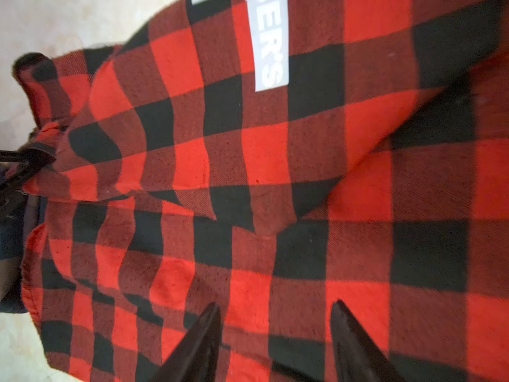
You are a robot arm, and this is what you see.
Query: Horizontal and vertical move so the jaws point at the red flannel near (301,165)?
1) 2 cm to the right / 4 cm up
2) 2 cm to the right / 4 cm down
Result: 1
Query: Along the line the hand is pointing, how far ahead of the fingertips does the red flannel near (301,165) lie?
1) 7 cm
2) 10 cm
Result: 1
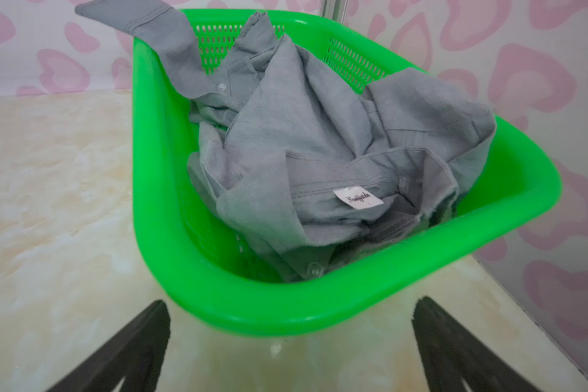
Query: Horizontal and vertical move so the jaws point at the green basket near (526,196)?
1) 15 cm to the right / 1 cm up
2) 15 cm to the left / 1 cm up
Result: 1
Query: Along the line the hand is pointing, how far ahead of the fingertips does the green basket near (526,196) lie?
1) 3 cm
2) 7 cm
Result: 2
